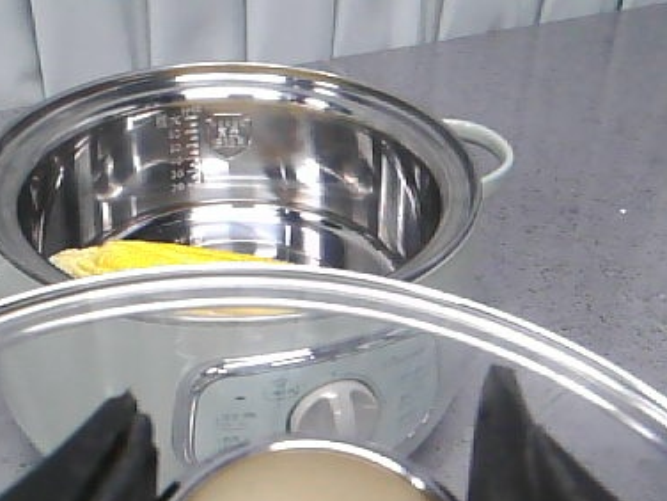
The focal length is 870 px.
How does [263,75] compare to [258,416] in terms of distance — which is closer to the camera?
[258,416]

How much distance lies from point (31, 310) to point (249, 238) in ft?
1.137

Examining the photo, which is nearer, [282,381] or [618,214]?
[282,381]

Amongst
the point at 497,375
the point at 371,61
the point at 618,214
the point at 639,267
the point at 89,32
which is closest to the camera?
the point at 497,375

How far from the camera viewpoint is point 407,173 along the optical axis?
0.460 m

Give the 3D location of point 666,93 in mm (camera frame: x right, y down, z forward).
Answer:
(320, -151, 847)

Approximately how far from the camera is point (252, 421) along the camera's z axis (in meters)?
0.318

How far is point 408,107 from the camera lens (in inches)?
18.79

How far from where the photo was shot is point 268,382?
1.027ft

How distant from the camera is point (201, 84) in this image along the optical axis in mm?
497

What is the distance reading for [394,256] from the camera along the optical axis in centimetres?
47.7

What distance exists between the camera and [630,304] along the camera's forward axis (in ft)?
1.846

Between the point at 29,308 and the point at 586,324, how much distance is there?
430 millimetres

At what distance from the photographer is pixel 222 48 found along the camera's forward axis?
82.4cm

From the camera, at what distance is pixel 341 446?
0.343 feet

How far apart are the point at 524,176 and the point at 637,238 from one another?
109 millimetres

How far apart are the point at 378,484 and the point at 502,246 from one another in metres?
0.526

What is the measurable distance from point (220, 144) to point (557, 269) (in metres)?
0.245

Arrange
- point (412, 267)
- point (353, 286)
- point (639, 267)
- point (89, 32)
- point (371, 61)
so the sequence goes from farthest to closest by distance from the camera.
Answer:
1. point (371, 61)
2. point (89, 32)
3. point (639, 267)
4. point (412, 267)
5. point (353, 286)

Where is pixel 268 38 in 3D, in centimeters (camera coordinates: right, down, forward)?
(-6.2, -20.2, 83.5)

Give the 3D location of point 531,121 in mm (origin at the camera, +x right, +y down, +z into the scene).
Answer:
(177, -115, 785)

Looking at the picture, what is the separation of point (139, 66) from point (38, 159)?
1.266 ft
